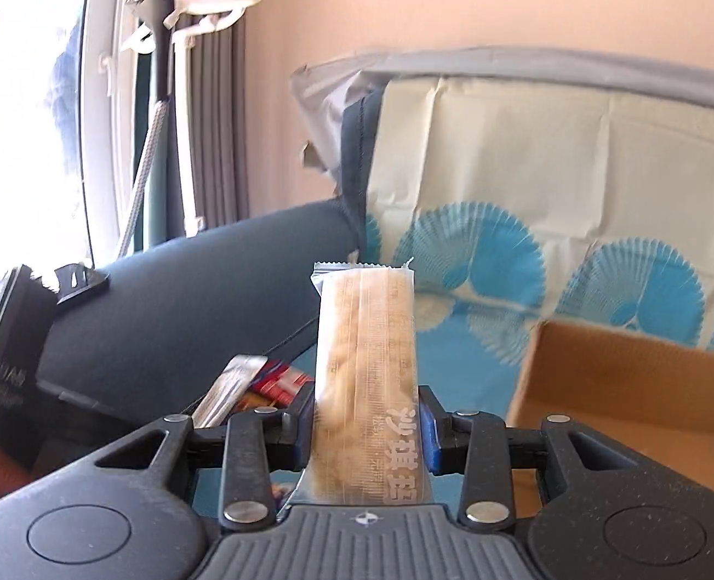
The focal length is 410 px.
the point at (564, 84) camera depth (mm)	569
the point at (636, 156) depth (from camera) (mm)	526
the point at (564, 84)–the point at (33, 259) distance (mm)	1307
